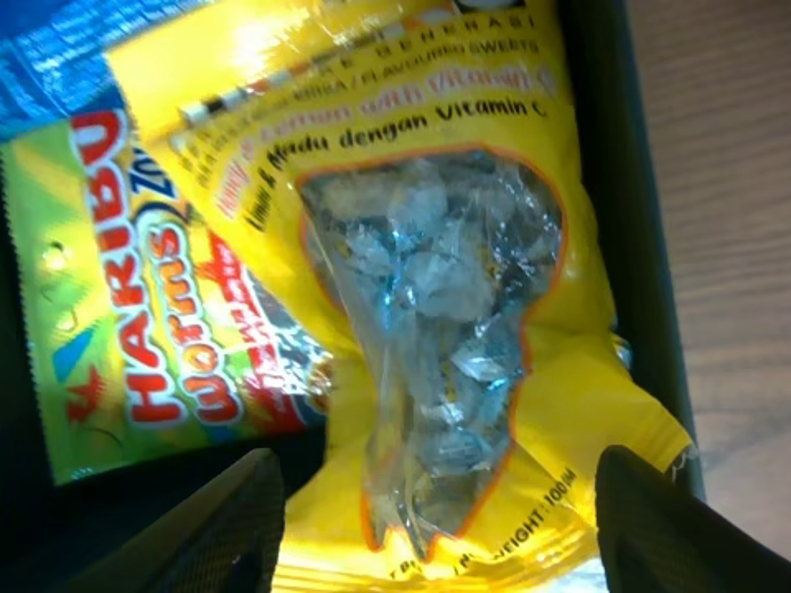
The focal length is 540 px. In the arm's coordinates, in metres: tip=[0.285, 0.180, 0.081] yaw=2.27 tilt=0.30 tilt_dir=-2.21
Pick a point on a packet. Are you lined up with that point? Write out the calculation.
Packet: pixel (180, 368)
Going straight down, the gripper lands at: (436, 460)
Error right in the image ≈ -0.088 m
Error up in the image ≈ -0.001 m
Image right, in the arm's axes = (cos(yaw), sin(yaw)) = (cos(2.27), sin(2.27)) = (-0.644, 0.765)
Image up, in the arm's axes = (-sin(yaw), cos(yaw)) = (-0.765, -0.644)
Move = error right · image right + error up · image up = -0.088 · (-0.644, 0.765) + (-0.001) · (-0.765, -0.644) = (0.057, -0.067) m
New position = tip + move = (0.285, 0.180) + (0.057, -0.067) = (0.342, 0.113) m
Distance to move = √(0.057² + (-0.067)²) = 0.088 m
Lined up (within 0.02 m)? 0.088 ≥ 0.02, so no
